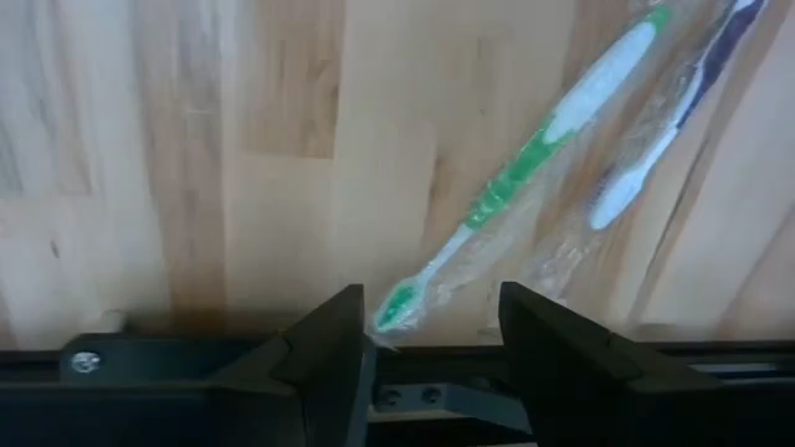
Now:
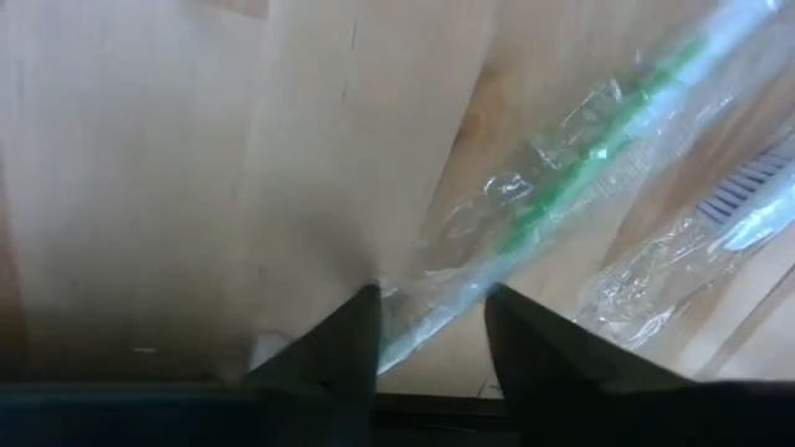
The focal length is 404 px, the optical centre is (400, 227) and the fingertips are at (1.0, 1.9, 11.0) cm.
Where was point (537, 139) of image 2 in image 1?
[486, 179]
